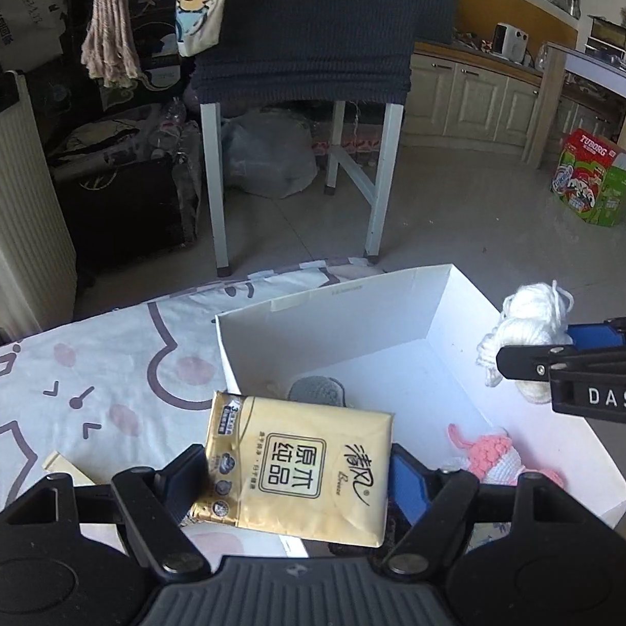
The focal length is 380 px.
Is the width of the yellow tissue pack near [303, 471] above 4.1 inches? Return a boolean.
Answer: False
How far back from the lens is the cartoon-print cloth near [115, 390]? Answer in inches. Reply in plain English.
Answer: The cartoon-print cloth near [115, 390] is at a depth of 16.1 inches.
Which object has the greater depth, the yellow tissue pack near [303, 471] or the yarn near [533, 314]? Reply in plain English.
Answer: Between the yellow tissue pack near [303, 471] and the yarn near [533, 314], the object deeper in the scene is the yarn.
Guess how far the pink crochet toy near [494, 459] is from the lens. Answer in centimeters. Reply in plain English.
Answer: The pink crochet toy near [494, 459] has a depth from the camera of 31.5 centimeters.
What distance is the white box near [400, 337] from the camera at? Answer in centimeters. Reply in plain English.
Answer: The white box near [400, 337] sits 45.3 centimeters from the camera.
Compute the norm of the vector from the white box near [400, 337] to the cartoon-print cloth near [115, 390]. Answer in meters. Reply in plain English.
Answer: From the white box near [400, 337] to the cartoon-print cloth near [115, 390] it is 0.345 meters.
